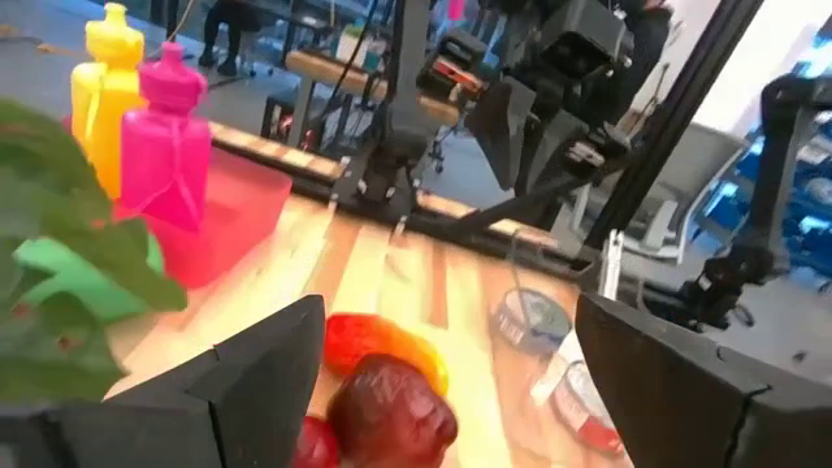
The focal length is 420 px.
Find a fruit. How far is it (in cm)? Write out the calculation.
Location: (389, 410)
Opposite edges: (328, 411), (453, 411)
Size in the image = 453 − 328 = 125 px
Actual size ≈ 8.7 cm
Distance = focal length × actual size ÷ size in the image = 420 × 8.7 ÷ 125 = 29.2 cm
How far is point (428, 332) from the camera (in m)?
0.461
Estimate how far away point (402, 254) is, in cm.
59.3
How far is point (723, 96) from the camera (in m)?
3.346
